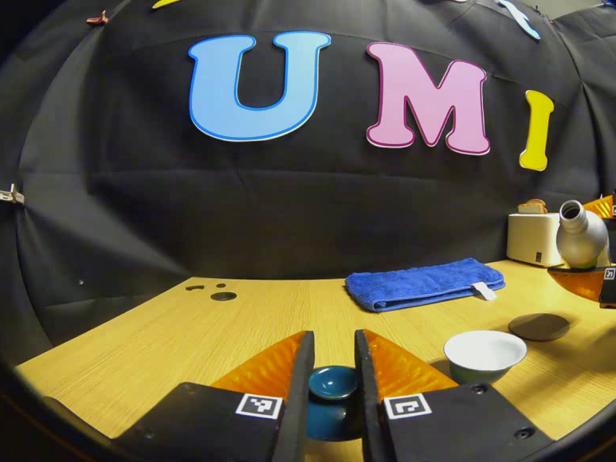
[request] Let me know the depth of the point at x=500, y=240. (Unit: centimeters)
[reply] 62.5cm.
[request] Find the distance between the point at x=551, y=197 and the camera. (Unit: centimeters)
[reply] Maybe 57.3cm.
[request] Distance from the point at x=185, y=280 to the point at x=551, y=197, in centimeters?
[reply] roughly 119.5cm
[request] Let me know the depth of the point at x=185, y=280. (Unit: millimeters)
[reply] Approximately 604mm.
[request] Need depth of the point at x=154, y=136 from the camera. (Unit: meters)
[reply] About 0.466m.
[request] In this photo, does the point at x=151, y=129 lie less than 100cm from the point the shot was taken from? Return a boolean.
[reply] True
